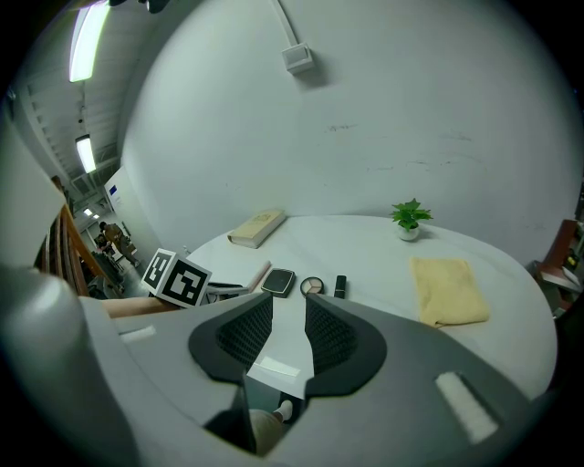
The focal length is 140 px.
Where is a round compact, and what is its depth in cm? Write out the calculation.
Location: (313, 285)
Edges: (300, 287), (323, 284)
Span in the image = √((323 − 300)² + (287 − 284)²) = 23 px
True span ≈ 4.7 cm
Depth = focal length × true span ÷ span in the image = 140 × 4.7 ÷ 23 = 28.6 cm
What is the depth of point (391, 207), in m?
0.449
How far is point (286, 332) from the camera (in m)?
0.213
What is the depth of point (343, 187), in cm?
48.3
